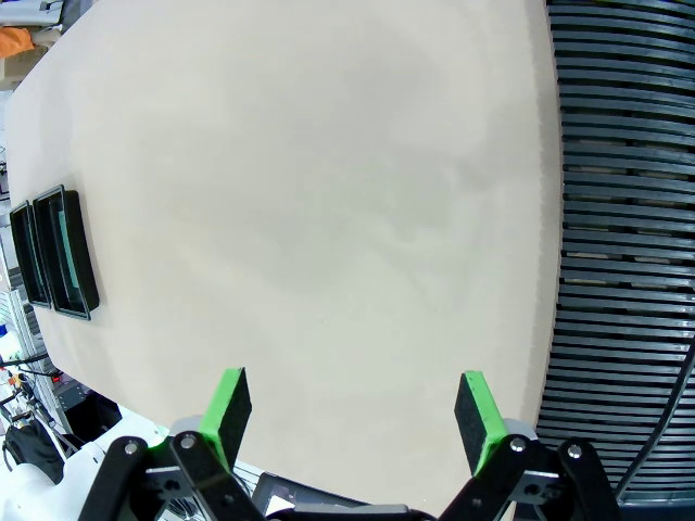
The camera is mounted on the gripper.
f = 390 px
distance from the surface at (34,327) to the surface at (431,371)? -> 1870mm.
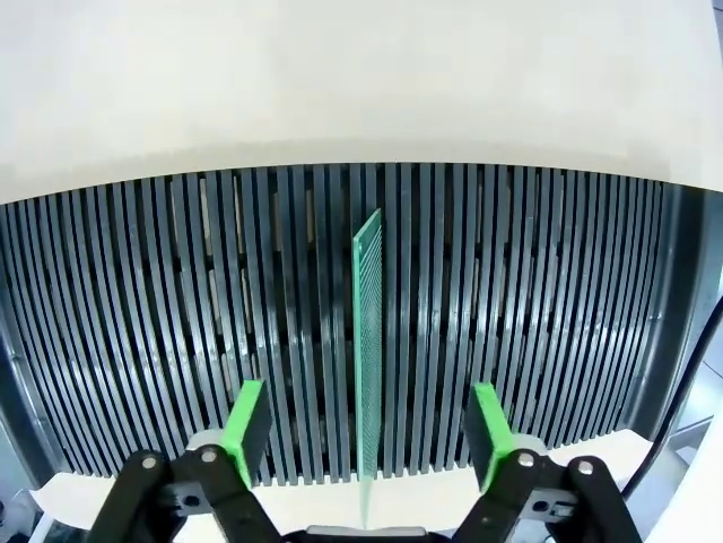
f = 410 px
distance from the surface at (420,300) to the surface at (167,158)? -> 145mm.
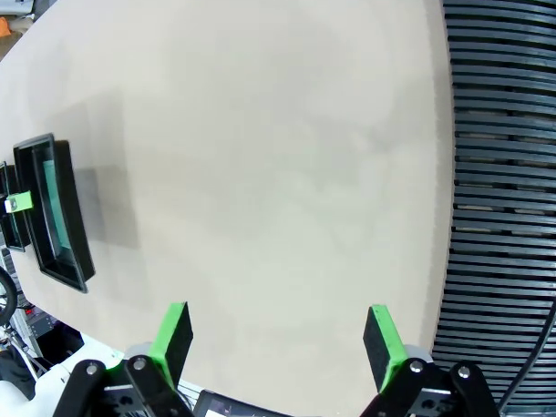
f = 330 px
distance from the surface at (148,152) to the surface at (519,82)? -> 340mm.
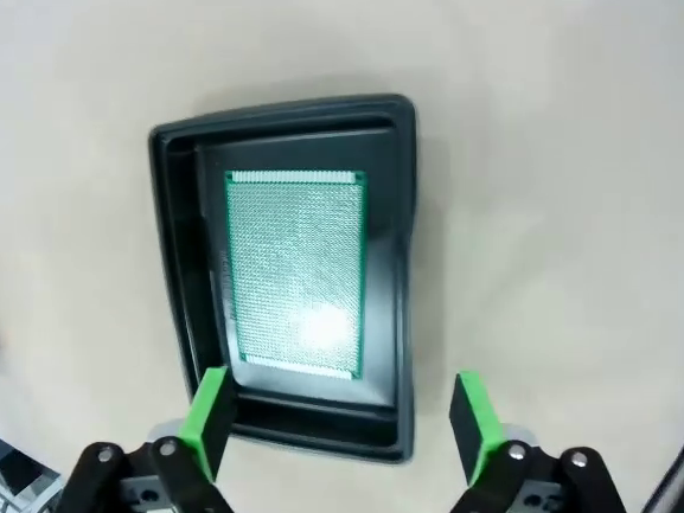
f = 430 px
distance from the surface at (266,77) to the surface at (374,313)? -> 140mm.
